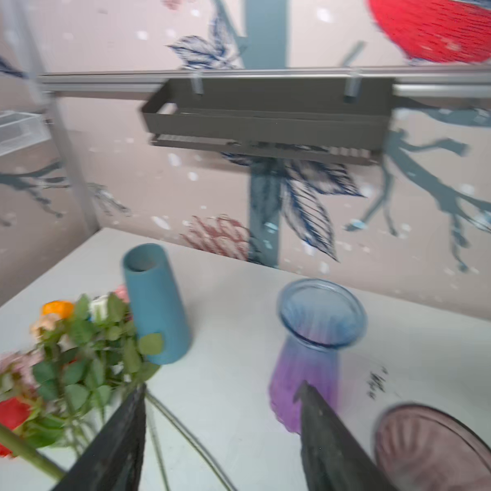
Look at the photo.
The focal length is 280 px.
**I need the distance from the fingertips to the teal vase located at column 156, row 302. Answer in a sentence.**
The distance from the fingertips to the teal vase located at column 156, row 302 is 36.4 cm.

**Say the move that gets the fingers lined up with the dark pink ribbed vase located at column 436, row 446. Answer in a sentence.**
Centering the claw on the dark pink ribbed vase located at column 436, row 446 means moving it 18.6 cm right and 16.9 cm down.

**Forward distance along the gripper's axis, fingertips to the dark pink ribbed vase located at column 436, row 446? Answer in a sentence.**
In the pointing direction, the distance still to close between the jaws and the dark pink ribbed vase located at column 436, row 446 is 7.5 cm.

